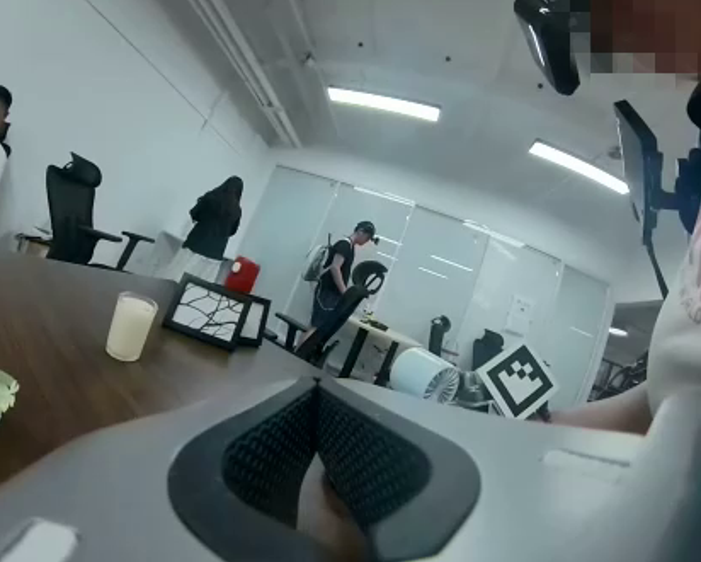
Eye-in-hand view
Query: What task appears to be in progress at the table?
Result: Handling items on a table
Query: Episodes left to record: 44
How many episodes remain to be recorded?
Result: 44 episodes
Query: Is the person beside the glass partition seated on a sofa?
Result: No, that person is standing.
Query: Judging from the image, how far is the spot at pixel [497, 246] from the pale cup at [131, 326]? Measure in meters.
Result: 3.70 m
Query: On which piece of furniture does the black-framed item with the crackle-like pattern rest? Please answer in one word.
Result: Table
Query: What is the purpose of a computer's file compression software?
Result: It reduces the size of files so that they take up less storage space and can be transferred more quickly.
